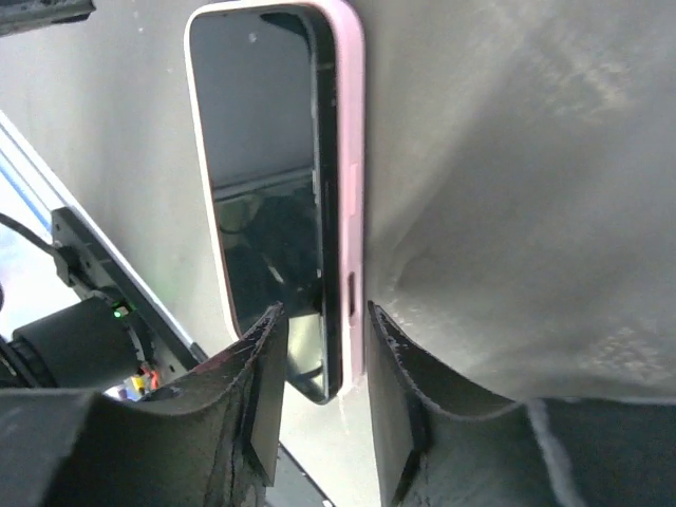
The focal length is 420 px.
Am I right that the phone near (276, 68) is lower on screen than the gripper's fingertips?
no
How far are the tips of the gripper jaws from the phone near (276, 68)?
~83 millimetres
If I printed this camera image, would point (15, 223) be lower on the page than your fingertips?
no
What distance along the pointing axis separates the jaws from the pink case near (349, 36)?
~42 millimetres
